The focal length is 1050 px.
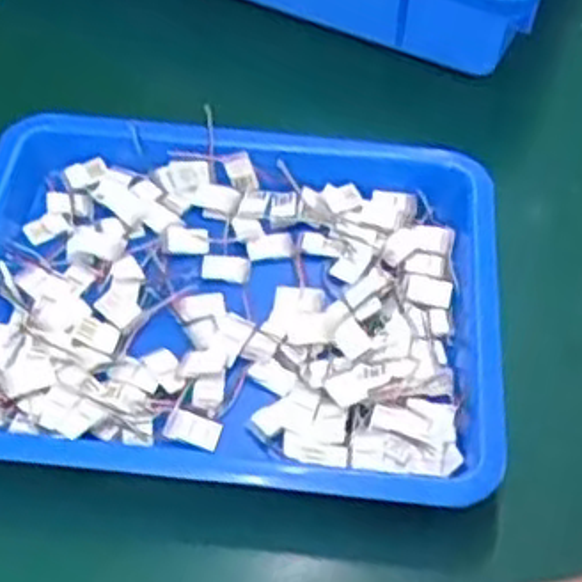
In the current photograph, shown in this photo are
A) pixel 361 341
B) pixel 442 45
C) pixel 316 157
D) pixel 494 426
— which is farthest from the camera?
pixel 442 45

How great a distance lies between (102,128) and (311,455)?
0.181 meters

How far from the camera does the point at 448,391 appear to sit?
401mm

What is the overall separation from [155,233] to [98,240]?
0.025 metres

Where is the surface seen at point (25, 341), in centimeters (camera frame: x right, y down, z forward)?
(-10.2, 1.9, 40.3)

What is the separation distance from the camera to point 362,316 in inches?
16.72

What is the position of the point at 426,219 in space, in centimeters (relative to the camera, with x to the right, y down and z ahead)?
(6.0, -3.2, 46.1)

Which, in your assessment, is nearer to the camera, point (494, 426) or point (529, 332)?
point (494, 426)

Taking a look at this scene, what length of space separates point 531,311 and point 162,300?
0.526ft

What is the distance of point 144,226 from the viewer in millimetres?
457

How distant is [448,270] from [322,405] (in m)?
0.088

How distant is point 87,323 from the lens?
0.415 metres

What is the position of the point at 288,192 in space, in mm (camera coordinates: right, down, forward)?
(-1, -44, 465)

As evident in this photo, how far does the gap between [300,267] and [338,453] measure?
0.096 metres

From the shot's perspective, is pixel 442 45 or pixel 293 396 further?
pixel 442 45

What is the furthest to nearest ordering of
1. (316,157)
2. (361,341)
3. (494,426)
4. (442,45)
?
(442,45)
(316,157)
(361,341)
(494,426)

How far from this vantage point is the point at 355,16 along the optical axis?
1.763 feet

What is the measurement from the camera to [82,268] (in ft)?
1.433

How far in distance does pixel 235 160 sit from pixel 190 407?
0.122 meters

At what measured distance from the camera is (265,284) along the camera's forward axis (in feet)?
1.455

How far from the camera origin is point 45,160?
46.6 cm

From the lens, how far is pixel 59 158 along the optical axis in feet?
1.534
